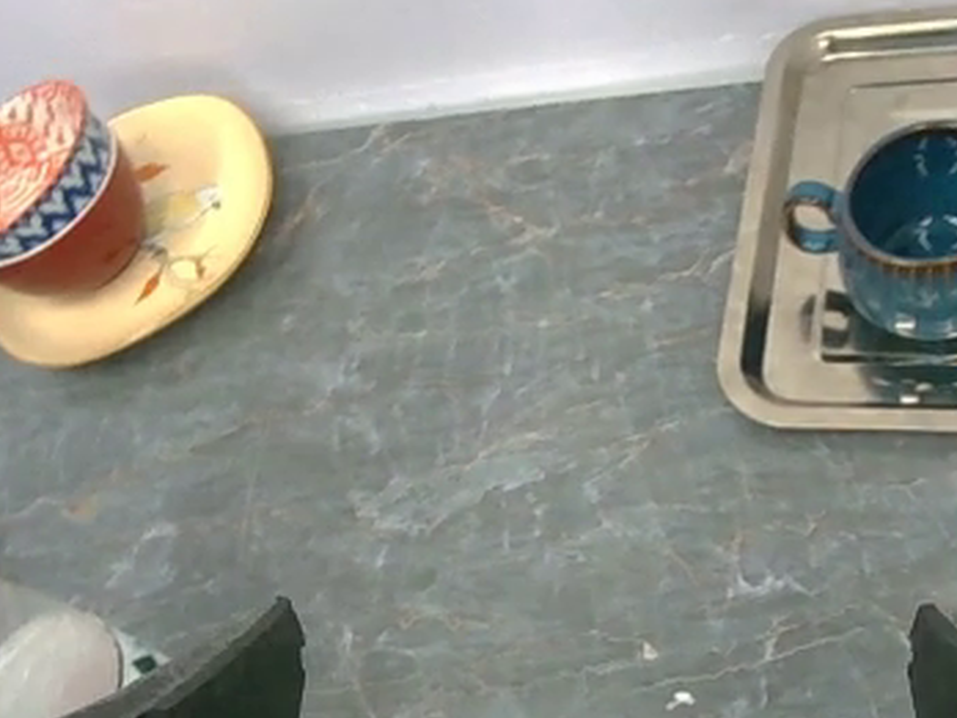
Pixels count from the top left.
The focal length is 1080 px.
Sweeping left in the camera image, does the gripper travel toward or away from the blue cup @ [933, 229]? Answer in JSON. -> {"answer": "away from"}
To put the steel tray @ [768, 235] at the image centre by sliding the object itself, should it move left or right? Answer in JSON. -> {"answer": "left"}
